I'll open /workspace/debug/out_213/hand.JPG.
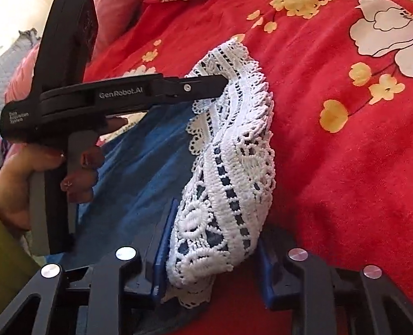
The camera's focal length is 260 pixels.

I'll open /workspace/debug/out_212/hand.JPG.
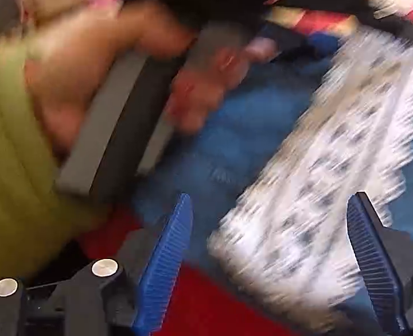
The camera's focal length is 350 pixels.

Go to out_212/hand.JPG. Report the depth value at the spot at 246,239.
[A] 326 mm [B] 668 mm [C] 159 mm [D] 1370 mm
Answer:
C
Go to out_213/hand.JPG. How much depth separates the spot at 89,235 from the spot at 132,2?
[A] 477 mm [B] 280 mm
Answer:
B
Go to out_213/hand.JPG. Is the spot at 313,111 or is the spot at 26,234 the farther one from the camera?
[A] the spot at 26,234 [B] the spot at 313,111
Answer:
A
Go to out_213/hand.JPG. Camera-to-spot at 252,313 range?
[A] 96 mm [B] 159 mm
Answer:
A
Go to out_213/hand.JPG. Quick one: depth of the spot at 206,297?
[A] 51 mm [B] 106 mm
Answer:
B
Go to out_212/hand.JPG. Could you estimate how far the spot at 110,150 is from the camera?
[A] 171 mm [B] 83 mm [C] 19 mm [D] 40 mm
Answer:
A
